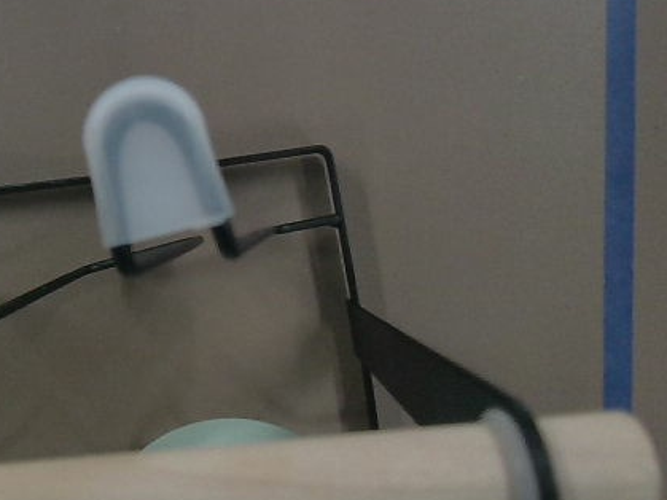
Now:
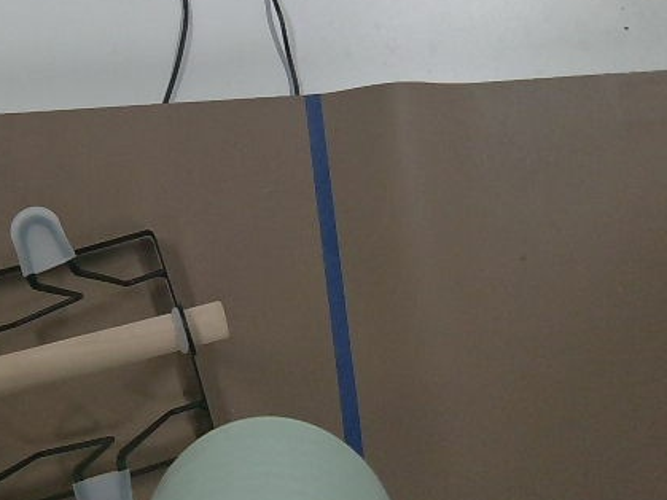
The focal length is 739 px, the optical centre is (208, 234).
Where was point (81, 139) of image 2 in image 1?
out of view
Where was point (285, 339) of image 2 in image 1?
[523, 333]
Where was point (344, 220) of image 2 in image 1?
[651, 144]
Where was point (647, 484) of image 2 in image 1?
out of view
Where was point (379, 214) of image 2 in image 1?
out of view
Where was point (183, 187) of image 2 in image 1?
[382, 60]
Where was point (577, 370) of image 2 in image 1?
out of view
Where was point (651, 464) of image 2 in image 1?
out of view
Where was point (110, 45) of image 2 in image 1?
out of view
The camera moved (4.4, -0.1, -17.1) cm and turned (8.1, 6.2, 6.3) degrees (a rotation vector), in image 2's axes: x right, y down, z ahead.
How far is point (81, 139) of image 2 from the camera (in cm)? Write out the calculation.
Match in image 1: out of view, so can't triangulate
Estimated depth ≈ 45.5 cm
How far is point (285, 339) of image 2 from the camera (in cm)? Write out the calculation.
Match in image 1: (523, 333)
Lens distortion: small
Without the rotation = (523, 333) rotated by (-8.1, -6.2, -6.3) degrees = (453, 405)
Parallax in x = 453 − 285 = 168 px
Pixels from centre = 453 − 208 = 245 px
Depth = (focal length × move right − pixels from centre × move ahead) / parallax = (739 × 4.4 − 245 × (-17.1)) / 168 = (3251.6 − (-4189.5)) / 168 = 7441.1 / 168 = 44.3 cm
